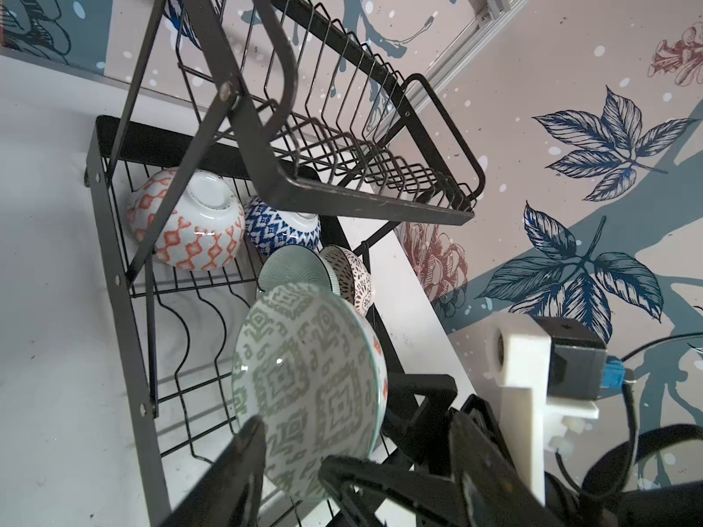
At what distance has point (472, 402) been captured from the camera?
0.220 meters

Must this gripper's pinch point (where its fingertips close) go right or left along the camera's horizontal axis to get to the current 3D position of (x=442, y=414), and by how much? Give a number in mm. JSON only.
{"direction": "right", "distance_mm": 65}

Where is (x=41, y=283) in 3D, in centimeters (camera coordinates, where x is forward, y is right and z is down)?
(25.0, -25.8, 1.5)

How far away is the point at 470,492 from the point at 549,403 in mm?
91

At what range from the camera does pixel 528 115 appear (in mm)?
582

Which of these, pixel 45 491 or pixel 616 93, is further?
pixel 616 93

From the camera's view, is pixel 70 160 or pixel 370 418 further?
pixel 70 160

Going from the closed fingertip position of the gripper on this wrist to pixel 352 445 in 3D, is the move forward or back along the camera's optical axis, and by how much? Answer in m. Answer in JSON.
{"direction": "forward", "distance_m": 0.064}

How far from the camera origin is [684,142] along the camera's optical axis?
17.75 inches

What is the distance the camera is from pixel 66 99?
1.086 feet

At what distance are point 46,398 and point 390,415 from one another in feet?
0.840

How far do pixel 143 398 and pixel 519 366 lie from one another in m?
0.243

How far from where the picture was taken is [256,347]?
0.211 metres

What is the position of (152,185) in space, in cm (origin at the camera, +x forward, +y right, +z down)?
(28.8, -19.3, -7.1)

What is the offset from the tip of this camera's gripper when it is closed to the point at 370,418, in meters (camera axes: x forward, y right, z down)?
(0.060, 0.008, 0.027)

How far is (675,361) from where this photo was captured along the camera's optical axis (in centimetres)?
49.1

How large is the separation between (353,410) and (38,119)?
410mm

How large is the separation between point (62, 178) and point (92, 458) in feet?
0.798

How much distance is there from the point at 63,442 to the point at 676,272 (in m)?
0.793

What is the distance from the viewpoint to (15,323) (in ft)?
0.752

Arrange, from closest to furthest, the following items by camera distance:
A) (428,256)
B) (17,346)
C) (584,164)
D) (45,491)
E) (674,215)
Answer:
(45,491) → (17,346) → (674,215) → (584,164) → (428,256)

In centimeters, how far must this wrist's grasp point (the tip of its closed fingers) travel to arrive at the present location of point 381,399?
6.2

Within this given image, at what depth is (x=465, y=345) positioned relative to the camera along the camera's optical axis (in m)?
0.719

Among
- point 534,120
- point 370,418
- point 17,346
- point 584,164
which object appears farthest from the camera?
point 534,120

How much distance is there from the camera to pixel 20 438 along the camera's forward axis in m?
0.207

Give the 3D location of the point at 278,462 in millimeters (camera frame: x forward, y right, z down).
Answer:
(188, -46, 117)
